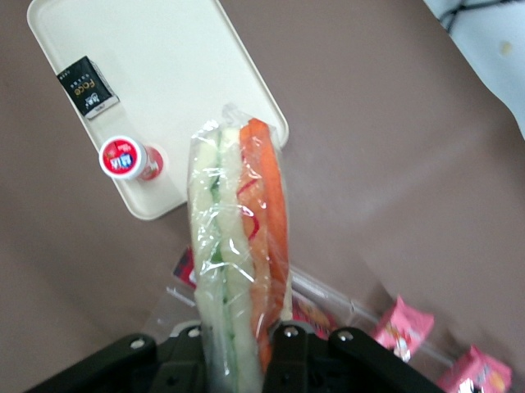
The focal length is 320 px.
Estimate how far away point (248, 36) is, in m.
0.47
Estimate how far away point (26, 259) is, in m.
0.48
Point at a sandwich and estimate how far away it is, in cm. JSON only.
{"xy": [237, 253], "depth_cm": 11.8}
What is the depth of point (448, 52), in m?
0.46
